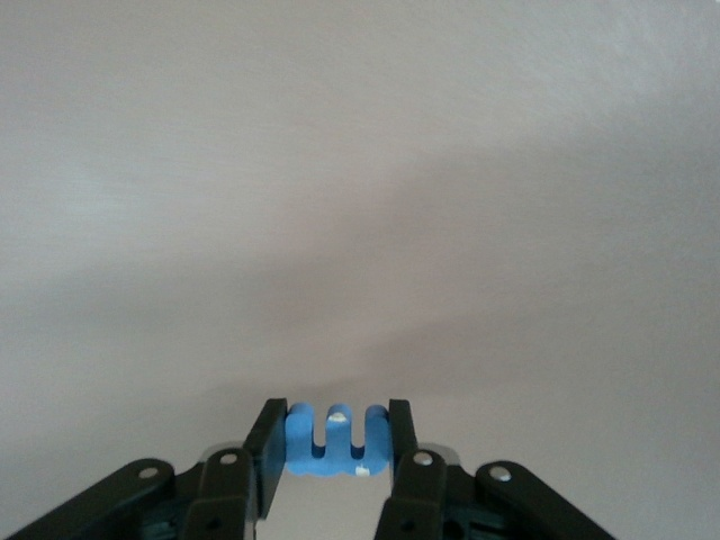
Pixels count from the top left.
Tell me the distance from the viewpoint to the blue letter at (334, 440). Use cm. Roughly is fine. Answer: It's roughly 15 centimetres from the lens.
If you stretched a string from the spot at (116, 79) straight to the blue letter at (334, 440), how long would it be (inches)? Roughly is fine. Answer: It comes to 7 inches.
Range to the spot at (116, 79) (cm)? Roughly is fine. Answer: The spot at (116, 79) sits about 18 centimetres away.
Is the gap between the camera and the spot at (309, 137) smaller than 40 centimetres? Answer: yes
